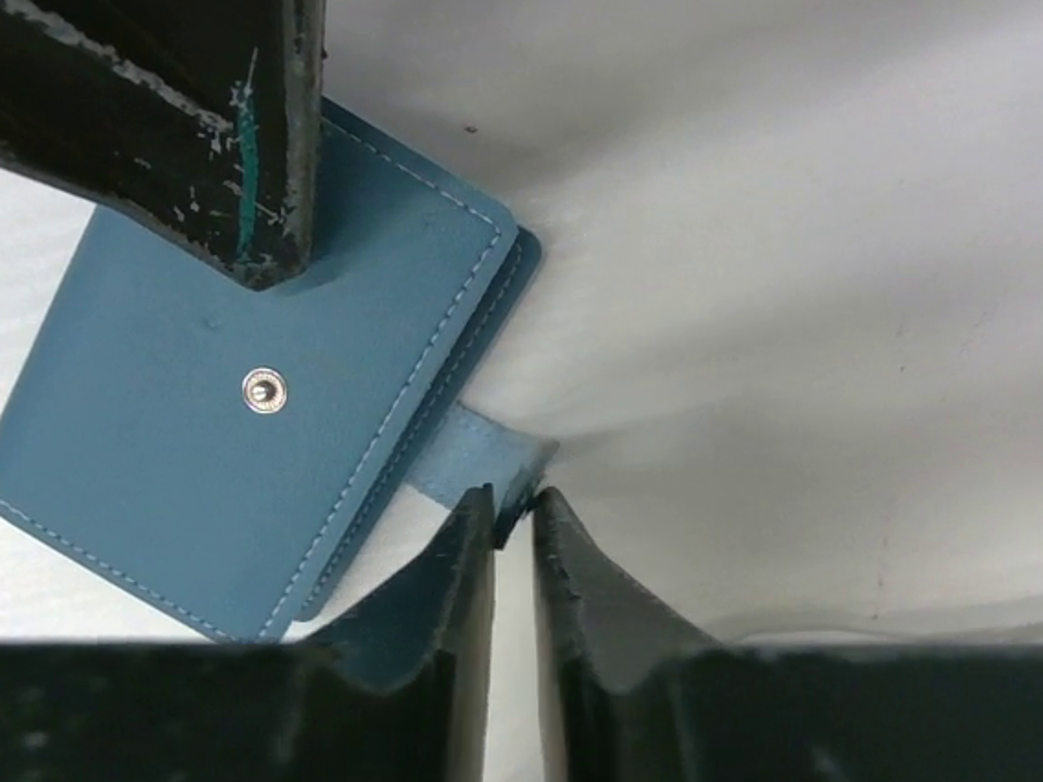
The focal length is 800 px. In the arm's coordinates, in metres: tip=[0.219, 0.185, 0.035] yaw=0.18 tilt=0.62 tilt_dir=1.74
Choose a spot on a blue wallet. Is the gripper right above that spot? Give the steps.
Blue wallet: at (223, 419)
Going straight down, the gripper lands at: (510, 457)
Gap right in the picture: about -0.054 m
Gap up in the picture: about 0.014 m
Picture right, in the arm's axes = (cos(yaw), sin(yaw)) = (cos(0.18), sin(0.18)) = (0.984, 0.179)
Picture up, in the arm's axes = (-sin(yaw), cos(yaw)) = (-0.179, 0.984)
Move = gap right * picture right + gap up * picture up = -0.054 * (0.984, 0.179) + 0.014 * (-0.179, 0.984) = (-0.056, 0.004) m
New position = tip + move = (0.219, 0.185) + (-0.056, 0.004) = (0.163, 0.189) m
Distance to move = sqrt((-0.056)^2 + 0.004^2) = 0.056 m
Lined up (within 0.02 m)? 0.056 >= 0.02, so no
